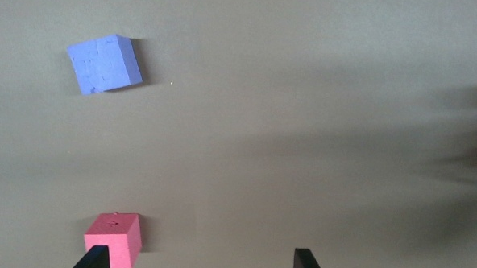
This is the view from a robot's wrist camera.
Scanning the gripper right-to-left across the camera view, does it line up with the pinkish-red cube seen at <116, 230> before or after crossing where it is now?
After.
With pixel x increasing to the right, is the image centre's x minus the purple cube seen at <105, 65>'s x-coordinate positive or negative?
Positive.
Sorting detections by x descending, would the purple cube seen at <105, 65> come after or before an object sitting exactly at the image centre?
After.
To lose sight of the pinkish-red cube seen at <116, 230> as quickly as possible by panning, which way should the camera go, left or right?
Right.
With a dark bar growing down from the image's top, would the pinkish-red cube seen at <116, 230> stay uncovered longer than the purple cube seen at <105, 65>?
Yes.
